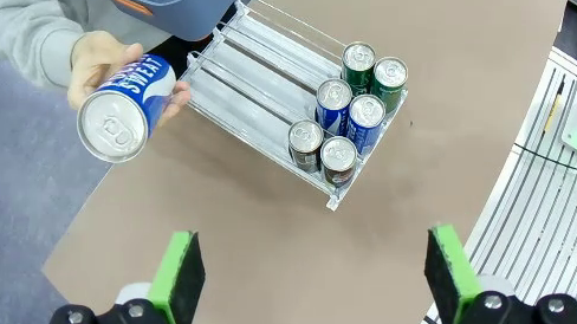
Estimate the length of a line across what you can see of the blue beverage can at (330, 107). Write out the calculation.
Real size ≈ 4.4 cm
Endpoints: (317, 107), (348, 107)
Size in the image = 348 - 317 = 31 px
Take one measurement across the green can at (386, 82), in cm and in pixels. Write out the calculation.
Real size ≈ 4.4 cm
Endpoints: (374, 79), (402, 88)
Size in the image = √((402 - 374)² + (88 - 79)²) = 29 px
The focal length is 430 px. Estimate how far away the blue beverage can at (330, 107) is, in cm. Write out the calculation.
Distance = focal length · real size / size in the image = 430 · 4.4 / 31 = 61.0 cm
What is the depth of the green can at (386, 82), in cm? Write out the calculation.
Distance = focal length · real size / size in the image = 430 · 4.4 / 29 = 65.2 cm
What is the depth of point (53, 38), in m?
0.44
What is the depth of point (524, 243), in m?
0.78
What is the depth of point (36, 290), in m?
1.40
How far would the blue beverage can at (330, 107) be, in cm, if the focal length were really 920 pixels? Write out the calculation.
Distance = focal length · real size / size in the image = 920 · 4.4 / 31 = 130.6 cm
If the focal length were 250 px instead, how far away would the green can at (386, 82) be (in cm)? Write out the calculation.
Distance = focal length · real size / size in the image = 250 · 4.4 / 29 = 37.9 cm
